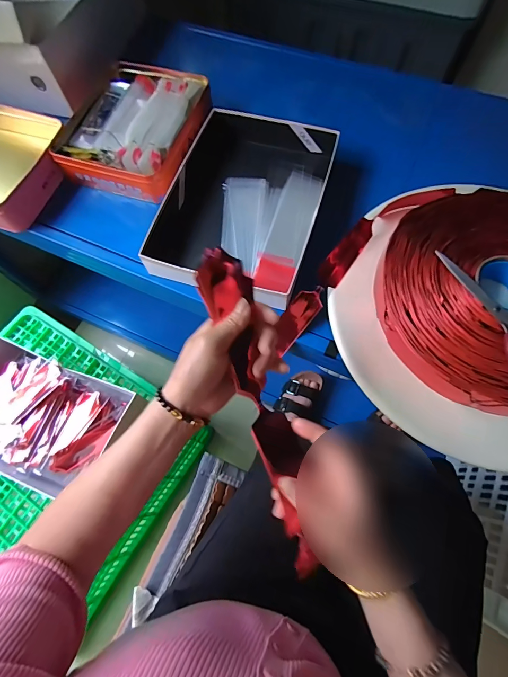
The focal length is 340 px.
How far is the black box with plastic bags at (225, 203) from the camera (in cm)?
53.9
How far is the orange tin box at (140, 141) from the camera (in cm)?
58.3
